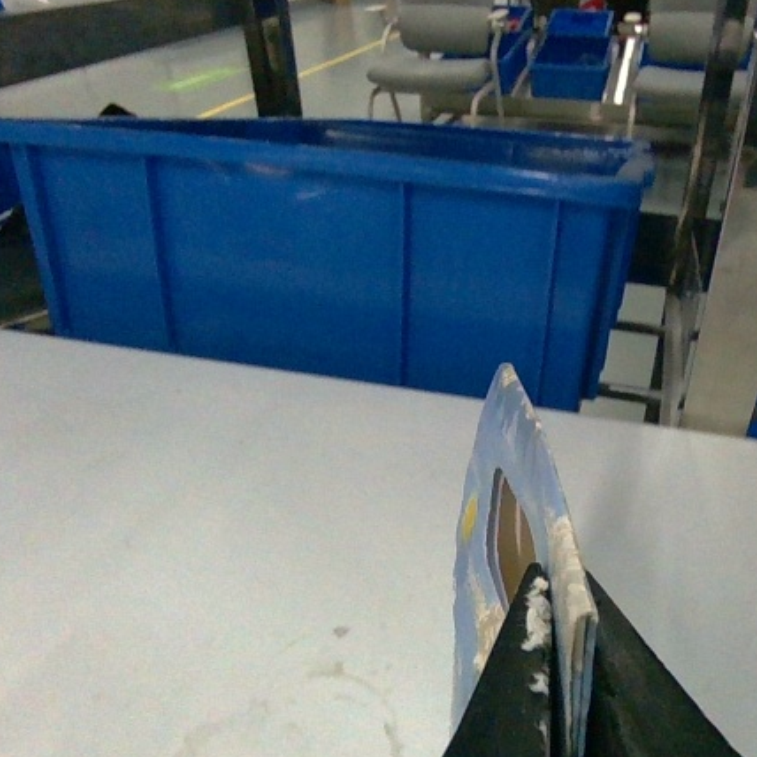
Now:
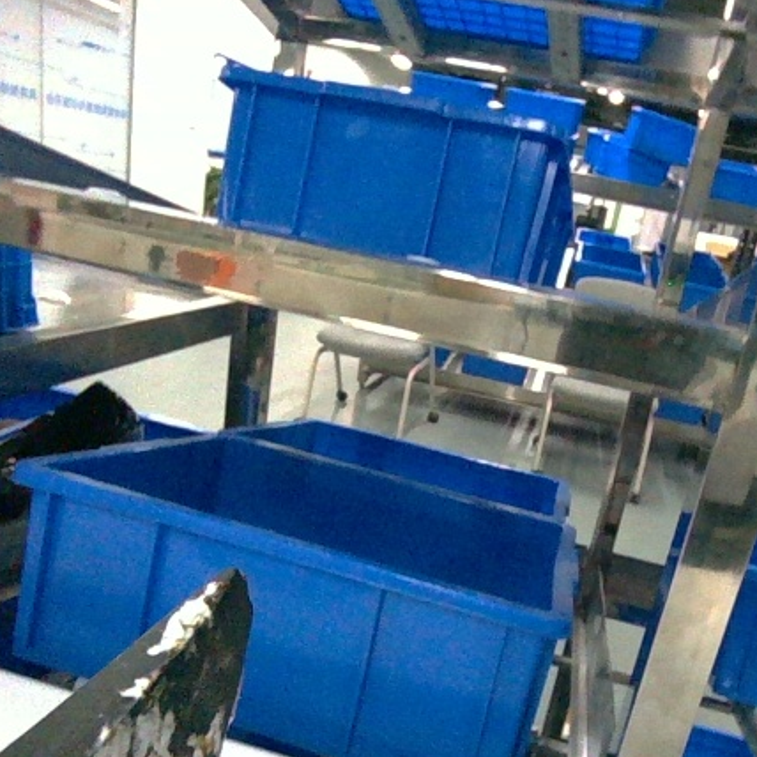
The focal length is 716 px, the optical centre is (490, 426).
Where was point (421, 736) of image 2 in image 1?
[480, 360]
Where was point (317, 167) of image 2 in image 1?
out of view
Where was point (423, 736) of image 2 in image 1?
[482, 359]
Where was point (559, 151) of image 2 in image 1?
out of view
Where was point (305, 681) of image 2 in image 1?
[344, 318]
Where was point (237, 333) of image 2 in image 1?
[248, 24]
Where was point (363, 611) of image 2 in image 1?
[389, 220]
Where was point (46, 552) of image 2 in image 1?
[47, 221]
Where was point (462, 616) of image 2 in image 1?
[504, 203]
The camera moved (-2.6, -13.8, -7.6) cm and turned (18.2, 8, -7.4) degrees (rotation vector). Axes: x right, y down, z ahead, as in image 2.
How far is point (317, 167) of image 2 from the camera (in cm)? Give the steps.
Match in image 1: out of view, so can't triangulate
Estimated depth ≈ 70.6 cm
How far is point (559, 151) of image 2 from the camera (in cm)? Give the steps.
Match in image 1: out of view, so can't triangulate
Estimated depth ≈ 67.0 cm
